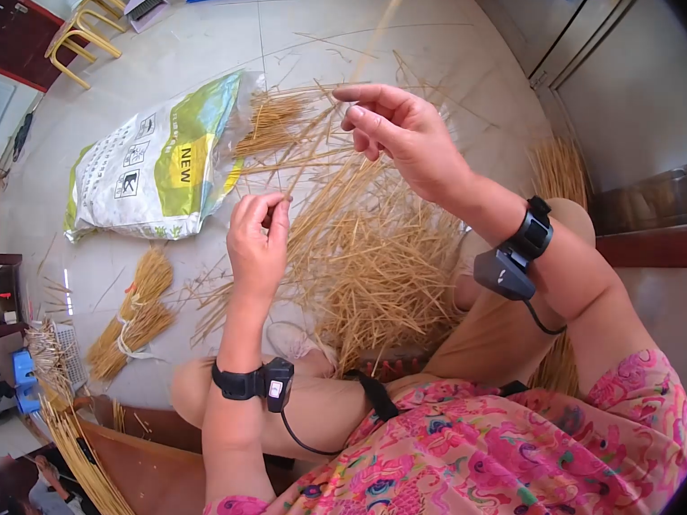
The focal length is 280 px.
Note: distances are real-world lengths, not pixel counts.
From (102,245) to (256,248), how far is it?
3.443 feet

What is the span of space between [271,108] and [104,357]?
1112 millimetres

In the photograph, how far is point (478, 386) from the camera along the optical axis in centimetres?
36.3

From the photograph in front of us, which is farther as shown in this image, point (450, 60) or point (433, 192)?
point (450, 60)

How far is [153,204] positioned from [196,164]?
0.607 feet

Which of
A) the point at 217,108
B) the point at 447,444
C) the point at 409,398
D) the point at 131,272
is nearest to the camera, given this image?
the point at 447,444

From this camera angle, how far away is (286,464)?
0.598m

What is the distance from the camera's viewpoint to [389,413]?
0.347 meters

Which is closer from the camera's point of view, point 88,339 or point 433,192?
point 433,192

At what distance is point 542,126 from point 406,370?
82.8 centimetres

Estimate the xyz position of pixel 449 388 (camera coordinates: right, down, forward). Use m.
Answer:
(0.164, 0.199, 0.366)

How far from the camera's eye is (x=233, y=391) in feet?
0.904

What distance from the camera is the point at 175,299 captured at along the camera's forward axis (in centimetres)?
76.0

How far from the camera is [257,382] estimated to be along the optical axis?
29.9cm

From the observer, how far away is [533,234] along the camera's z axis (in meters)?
0.211

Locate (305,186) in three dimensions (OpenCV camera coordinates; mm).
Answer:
(-103, -197, 739)

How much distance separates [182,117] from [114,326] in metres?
0.800

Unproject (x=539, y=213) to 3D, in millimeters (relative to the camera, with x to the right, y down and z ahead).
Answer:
(182, -40, 207)

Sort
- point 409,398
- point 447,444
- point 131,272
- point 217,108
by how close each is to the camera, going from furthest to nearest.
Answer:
point 131,272
point 217,108
point 409,398
point 447,444

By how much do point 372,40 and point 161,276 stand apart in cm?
103.9

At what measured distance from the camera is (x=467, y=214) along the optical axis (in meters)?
0.233

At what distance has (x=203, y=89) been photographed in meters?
0.671
